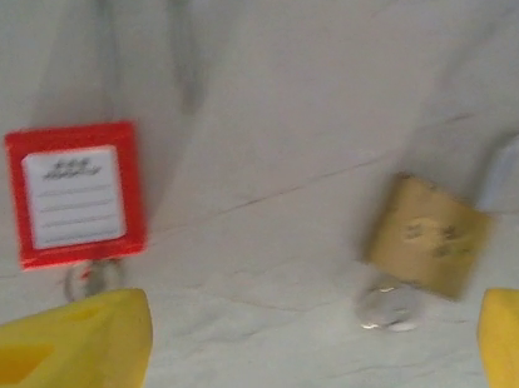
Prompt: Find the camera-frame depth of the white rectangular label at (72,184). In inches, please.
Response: Maybe 6.2 in.

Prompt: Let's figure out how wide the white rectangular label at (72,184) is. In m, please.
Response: About 0.028 m.

